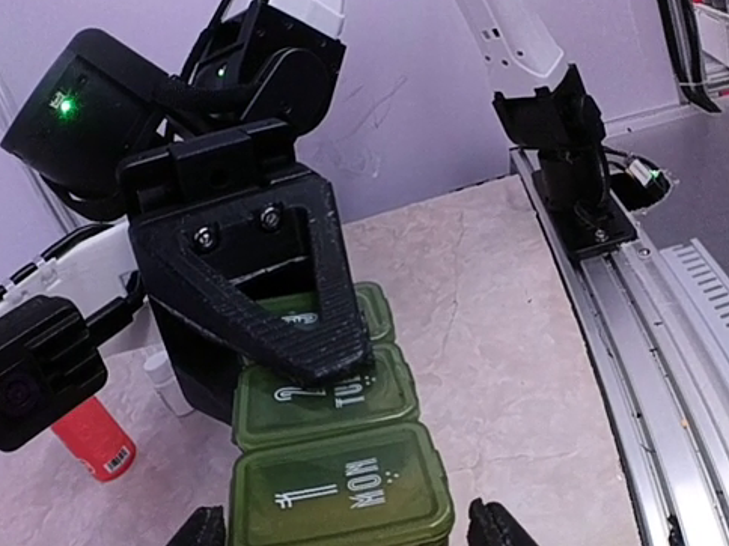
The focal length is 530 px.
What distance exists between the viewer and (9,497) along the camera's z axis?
449mm

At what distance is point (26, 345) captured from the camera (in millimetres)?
137

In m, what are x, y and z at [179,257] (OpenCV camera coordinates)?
(-0.051, -0.004, 0.141)

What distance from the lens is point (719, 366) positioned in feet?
0.965

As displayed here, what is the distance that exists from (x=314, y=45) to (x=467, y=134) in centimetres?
50.0

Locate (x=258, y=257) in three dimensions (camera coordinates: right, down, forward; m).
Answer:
(-0.032, -0.005, 0.158)

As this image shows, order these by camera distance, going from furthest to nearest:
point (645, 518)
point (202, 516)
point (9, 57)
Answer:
point (9, 57)
point (645, 518)
point (202, 516)

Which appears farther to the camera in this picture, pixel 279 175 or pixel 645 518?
pixel 645 518

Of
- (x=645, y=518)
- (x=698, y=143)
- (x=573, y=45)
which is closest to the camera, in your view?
(x=645, y=518)

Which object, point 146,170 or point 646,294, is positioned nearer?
point 146,170

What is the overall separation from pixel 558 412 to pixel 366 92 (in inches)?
20.52

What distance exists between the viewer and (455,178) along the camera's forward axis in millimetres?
758

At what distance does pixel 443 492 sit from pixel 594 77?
0.715 m

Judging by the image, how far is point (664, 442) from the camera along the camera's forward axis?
27.2 centimetres

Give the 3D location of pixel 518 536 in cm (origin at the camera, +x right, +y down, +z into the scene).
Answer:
(2.6, 4.4, 7.9)

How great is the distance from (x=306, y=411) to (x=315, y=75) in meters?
0.193

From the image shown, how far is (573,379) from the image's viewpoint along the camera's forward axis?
0.347m

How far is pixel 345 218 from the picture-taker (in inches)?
31.72

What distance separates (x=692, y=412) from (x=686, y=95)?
0.553m

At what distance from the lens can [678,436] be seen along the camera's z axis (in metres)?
0.270

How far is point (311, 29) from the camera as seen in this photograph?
25.8 cm

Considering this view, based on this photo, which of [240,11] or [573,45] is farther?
[573,45]

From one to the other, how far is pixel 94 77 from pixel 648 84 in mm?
713
